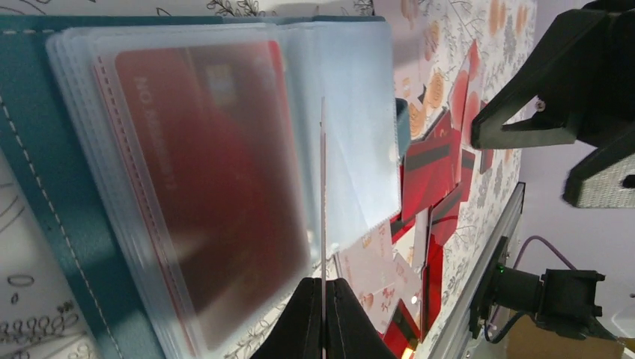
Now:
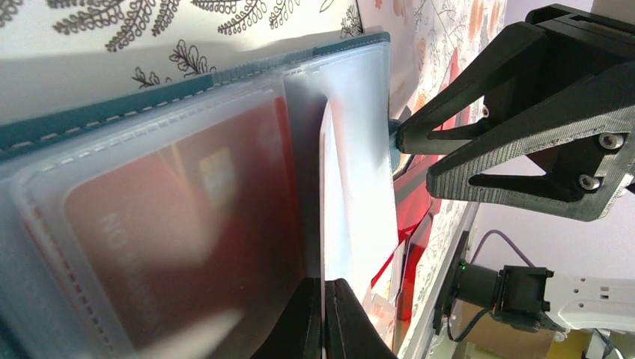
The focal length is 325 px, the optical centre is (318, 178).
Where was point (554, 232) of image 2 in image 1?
[605, 241]
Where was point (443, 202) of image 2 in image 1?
[472, 192]
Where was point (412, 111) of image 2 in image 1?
[427, 86]
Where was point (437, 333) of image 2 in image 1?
[475, 336]
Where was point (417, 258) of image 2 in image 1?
[442, 235]
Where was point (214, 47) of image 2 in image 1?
out of view
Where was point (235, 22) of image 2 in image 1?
out of view
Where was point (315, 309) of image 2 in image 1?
on the gripper
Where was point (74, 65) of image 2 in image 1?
out of view
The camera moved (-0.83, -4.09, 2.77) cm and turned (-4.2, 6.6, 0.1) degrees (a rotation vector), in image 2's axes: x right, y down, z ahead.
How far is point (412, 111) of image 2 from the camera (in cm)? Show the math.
In image 1: (427, 86)
Lens distortion: small
Without the rotation = (427, 86) rotated by (4.2, -6.6, -0.1) degrees = (389, 63)
Parallax in y = 63 − 111 = -48 px
Pixels from centre = 63 − 178 = -115 px
Depth = (focal length × move down − pixels from centre × move ahead) ÷ parallax = (325 × (-4.09) − (-115) × 2.77) ÷ (-48) = (-1329.25 − (-318.55)) ÷ (-48) = -1010.7 ÷ (-48) = 21.1 cm
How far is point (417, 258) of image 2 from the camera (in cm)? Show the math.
In image 1: (442, 235)
Lens distortion: small
Without the rotation = (442, 235) rotated by (4.2, -6.6, -0.1) degrees = (400, 209)
Parallax in y = 209 − 258 = -49 px
Pixels from centre = 209 − 178 = 31 px
Depth = (focal length × move down − pixels from centre × move ahead) ÷ parallax = (325 × (-4.09) − 31 × 2.77) ÷ (-49) = (-1329.25 − 85.87) ÷ (-49) = -1415.12 ÷ (-49) = 28.9 cm
